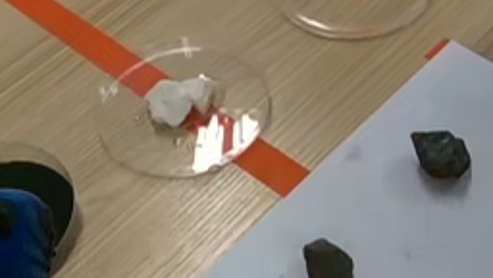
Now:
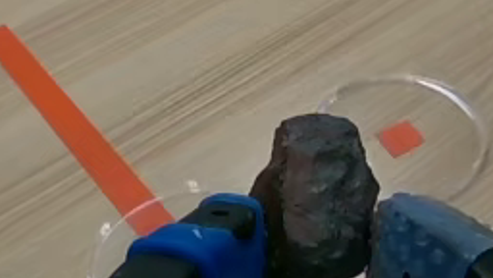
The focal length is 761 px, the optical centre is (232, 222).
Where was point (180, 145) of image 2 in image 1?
[155, 14]
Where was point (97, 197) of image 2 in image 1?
[88, 67]
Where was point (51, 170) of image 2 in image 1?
[36, 52]
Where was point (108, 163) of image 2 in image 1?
[91, 38]
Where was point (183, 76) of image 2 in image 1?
out of view
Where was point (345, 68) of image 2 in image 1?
out of view
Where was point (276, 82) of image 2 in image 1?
out of view
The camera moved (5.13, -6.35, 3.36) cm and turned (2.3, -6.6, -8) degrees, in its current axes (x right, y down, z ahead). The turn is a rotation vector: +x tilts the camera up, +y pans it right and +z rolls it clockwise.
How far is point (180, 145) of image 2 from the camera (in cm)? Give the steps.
In image 1: (155, 14)
Lens distortion: small
With the camera's turn undone = (155, 14) rotated by (-2.3, 6.6, 8) degrees = (270, 44)
Disparity in y = 44 − 145 = -101 px
Pixels from centre = 44 − 222 = -178 px
Depth = (focal length × move down − pixels from centre × move ahead) / disparity = (761 × (-6.35) − (-178) × 3.36) / (-101) = (-4832.35 − (-598.08)) / (-101) = -4234.27 / (-101) = 41.9 cm
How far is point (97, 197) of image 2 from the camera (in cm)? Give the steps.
In image 1: (88, 67)
Lens distortion: small
With the camera's turn undone = (88, 67) rotated by (-2.3, 6.6, 8) degrees = (198, 88)
Disparity in y = 88 − 197 = -109 px
Pixels from centre = 88 − 222 = -134 px
Depth = (focal length × move down − pixels from centre × move ahead) / disparity = (761 × (-6.35) − (-134) × 3.36) / (-109) = (-4832.35 − (-450.24)) / (-109) = -4382.11 / (-109) = 40.2 cm
